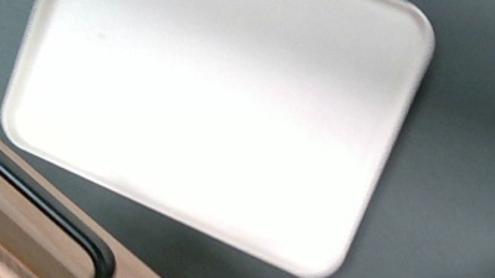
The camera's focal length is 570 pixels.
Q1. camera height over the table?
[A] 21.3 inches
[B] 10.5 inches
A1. [A]

